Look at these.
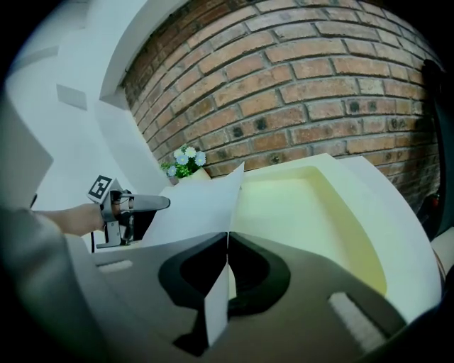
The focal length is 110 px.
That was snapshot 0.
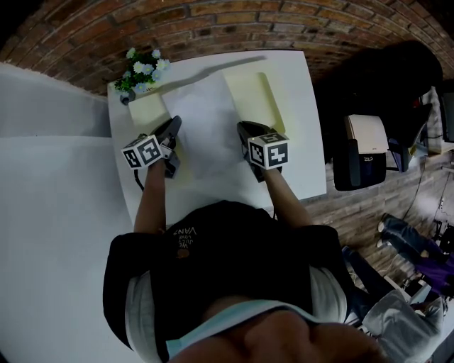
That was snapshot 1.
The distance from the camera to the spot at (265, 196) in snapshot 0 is 10.0 inches.
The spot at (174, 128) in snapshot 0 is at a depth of 15.5 inches.
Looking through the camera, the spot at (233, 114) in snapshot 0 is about 11.7 inches away.
